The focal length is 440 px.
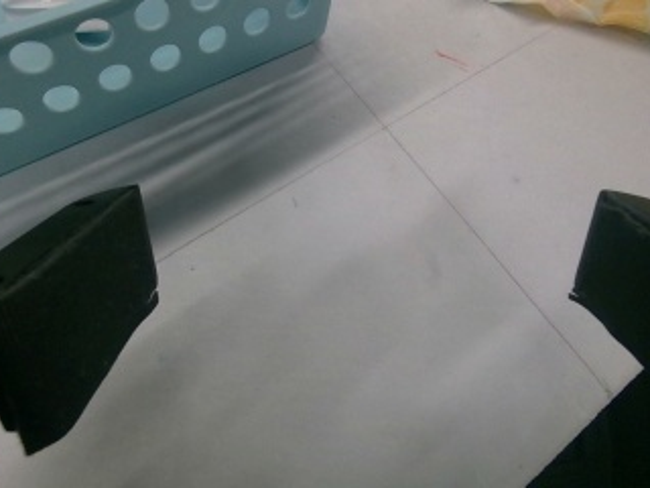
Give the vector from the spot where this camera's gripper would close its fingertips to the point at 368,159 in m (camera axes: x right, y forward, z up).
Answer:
(0.008, 0.040, 0.024)

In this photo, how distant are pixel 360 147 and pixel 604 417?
0.110 metres

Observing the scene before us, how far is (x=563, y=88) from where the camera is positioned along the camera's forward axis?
0.166 m

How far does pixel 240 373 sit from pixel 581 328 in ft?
0.337

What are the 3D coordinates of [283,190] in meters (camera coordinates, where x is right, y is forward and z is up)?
(-0.013, 0.141, 0.017)

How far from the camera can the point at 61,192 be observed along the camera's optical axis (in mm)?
134

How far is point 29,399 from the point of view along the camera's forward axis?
59 mm

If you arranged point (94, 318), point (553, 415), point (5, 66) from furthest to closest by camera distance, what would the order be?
point (553, 415) → point (5, 66) → point (94, 318)

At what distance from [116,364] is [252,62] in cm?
10.5

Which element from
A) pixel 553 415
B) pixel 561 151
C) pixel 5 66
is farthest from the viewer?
pixel 561 151

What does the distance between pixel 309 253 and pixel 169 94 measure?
0.224 ft

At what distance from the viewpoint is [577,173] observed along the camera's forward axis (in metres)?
0.153

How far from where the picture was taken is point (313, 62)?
16.1 cm

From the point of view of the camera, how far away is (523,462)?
11.8cm

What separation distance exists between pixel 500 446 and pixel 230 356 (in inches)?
3.06

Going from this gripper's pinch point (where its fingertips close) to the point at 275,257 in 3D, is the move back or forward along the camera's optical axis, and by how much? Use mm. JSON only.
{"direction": "forward", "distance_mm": 25}

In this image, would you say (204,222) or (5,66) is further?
(204,222)

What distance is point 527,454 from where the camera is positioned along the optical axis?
4.66 inches

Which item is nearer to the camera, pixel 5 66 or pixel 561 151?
pixel 5 66

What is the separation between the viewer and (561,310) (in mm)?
134

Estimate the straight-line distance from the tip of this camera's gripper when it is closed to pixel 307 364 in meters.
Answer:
0.043

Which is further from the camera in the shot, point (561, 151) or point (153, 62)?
point (561, 151)

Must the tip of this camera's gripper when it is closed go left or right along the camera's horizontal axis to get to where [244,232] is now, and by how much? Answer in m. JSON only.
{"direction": "left", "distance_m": 0.031}

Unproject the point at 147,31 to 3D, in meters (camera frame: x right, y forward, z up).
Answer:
(-0.046, 0.115, 0.055)

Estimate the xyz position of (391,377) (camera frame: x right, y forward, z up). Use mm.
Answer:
(19, 123, -37)

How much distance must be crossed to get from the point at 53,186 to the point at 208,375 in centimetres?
7.5

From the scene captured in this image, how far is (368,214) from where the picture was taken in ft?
0.461
